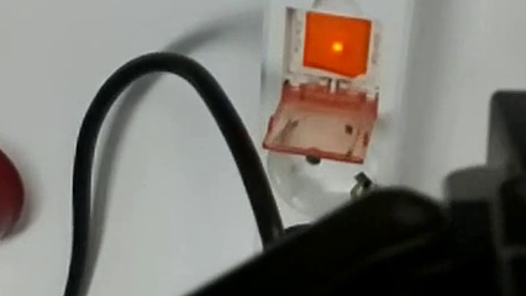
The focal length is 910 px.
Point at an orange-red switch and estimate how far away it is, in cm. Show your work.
Position in the image: (337, 45)
Edge pixels: (302, 39), (369, 50)
Span in pixels = √((369 - 302)² + (50 - 39)²) = 68 px
True span ≈ 2.2 cm
Depth = focal length × true span / span in pixels = 910 × 2.2 / 68 = 29.4 cm
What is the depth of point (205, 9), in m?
0.336
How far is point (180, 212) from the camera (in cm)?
37.1
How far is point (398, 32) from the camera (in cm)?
28.5
